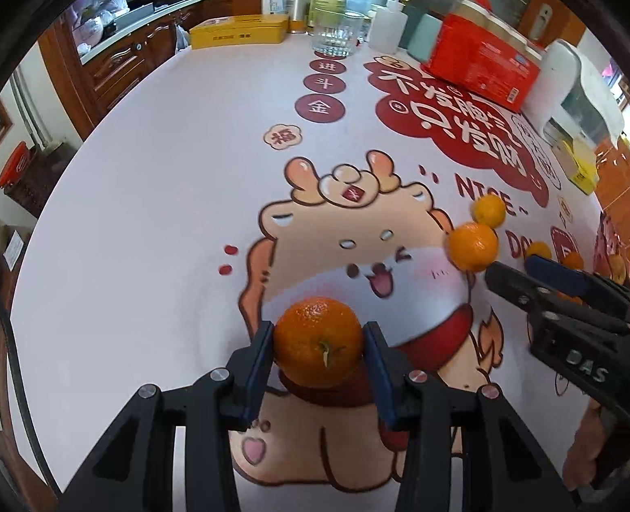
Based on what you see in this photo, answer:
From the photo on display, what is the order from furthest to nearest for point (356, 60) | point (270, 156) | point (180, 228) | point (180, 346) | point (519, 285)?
point (356, 60) → point (270, 156) → point (180, 228) → point (180, 346) → point (519, 285)

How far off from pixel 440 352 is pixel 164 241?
0.685ft

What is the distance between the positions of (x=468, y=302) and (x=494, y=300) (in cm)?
3.2

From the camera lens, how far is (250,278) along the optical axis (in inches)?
6.00

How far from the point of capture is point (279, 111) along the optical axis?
0.741 feet

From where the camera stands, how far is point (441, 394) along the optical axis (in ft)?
0.20

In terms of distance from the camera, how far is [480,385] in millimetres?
137

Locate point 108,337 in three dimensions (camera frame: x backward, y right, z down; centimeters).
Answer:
(-12.2, -14.4, 5.5)

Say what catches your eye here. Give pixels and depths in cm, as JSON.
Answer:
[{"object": "tabletop", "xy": [154, 217], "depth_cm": 16.2}, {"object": "mandarin", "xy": [319, 341], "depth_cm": 9.6}]

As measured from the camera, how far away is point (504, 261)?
0.606 ft

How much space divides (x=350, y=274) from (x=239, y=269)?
2.82 inches

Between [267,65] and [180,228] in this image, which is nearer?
[180,228]

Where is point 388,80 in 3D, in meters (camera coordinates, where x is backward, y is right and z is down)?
(-0.296, 0.109, -0.266)

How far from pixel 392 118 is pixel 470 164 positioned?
4.11 inches

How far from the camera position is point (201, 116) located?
0.708ft

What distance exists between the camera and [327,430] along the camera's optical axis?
11.9cm

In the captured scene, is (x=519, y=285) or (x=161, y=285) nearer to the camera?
(x=519, y=285)

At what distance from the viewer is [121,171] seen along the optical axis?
0.18 m
